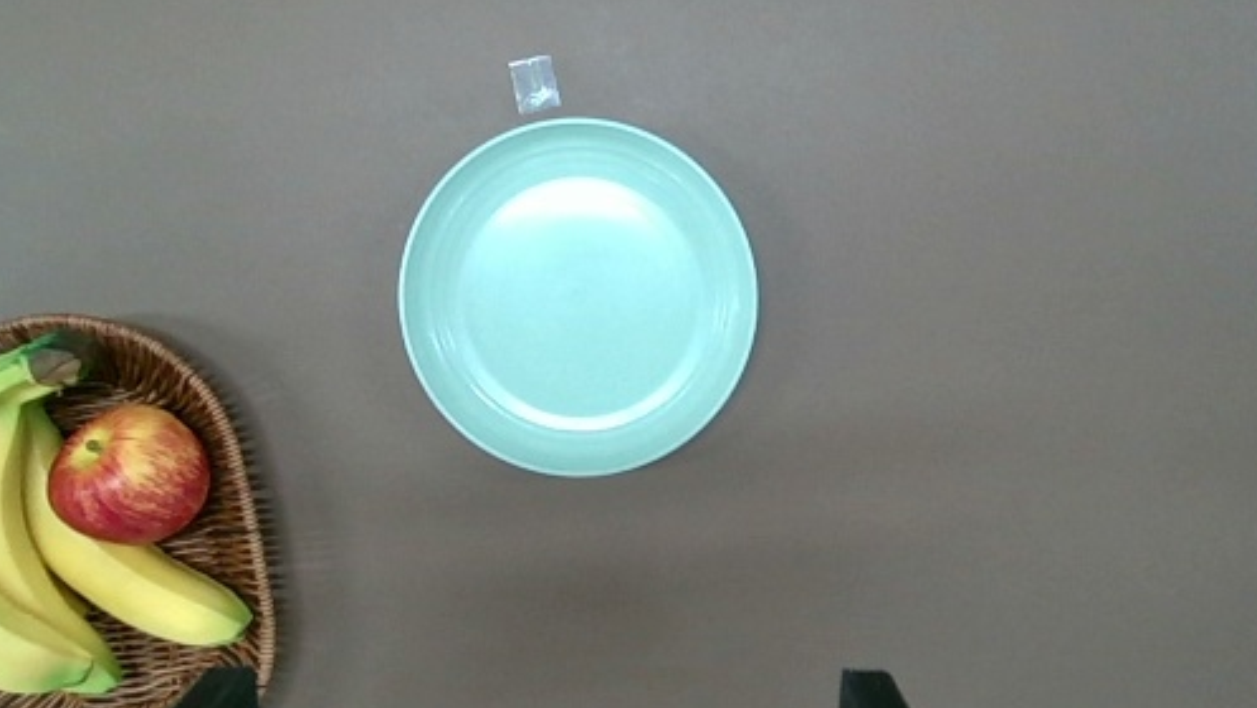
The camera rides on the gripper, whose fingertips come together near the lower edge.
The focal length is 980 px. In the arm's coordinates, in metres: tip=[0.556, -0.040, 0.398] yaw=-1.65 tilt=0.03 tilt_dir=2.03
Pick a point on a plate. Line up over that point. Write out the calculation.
Plate: at (575, 271)
Where the gripper would land: (616, 356)
Error right in the image ≈ -0.022 m
Error up in the image ≈ 0.048 m
Image right, in the arm's axes = (cos(yaw), sin(yaw)) = (cos(-1.65), sin(-1.65)) = (-0.079, -0.997)
Image up, in the arm's axes = (-sin(yaw), cos(yaw)) = (0.997, -0.079)
Move = error right * image right + error up * image up = -0.022 * (-0.079, -0.997) + 0.048 * (0.997, -0.079) = (0.050, 0.018) m
New position = tip + move = (0.556, -0.040) + (0.050, 0.018) = (0.606, -0.022) m
Length of the move = sqrt(0.050^2 + 0.018^2) = 0.053 m
Lined up before the move (within 0.02 m)? 0.053 >= 0.02, so no
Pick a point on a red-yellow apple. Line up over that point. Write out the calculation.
Red-yellow apple: at (132, 471)
Where the gripper would land: (616, 356)
Error right in the image ≈ -0.248 m
Error up in the image ≈ -0.046 m
Image right, in the arm's axes = (cos(yaw), sin(yaw)) = (cos(-1.65), sin(-1.65)) = (-0.079, -0.997)
Image up, in the arm's axes = (-sin(yaw), cos(yaw)) = (0.997, -0.079)
Move = error right * image right + error up * image up = -0.248 * (-0.079, -0.997) + (-0.046) * (0.997, -0.079) = (-0.026, 0.251) m
New position = tip + move = (0.556, -0.040) + (-0.026, 0.251) = (0.530, 0.211) m
Length of the move = sqrt((-0.026)^2 + 0.251^2) = 0.252 m
Lined up before the move (within 0.02 m)? 0.252 >= 0.02, so no
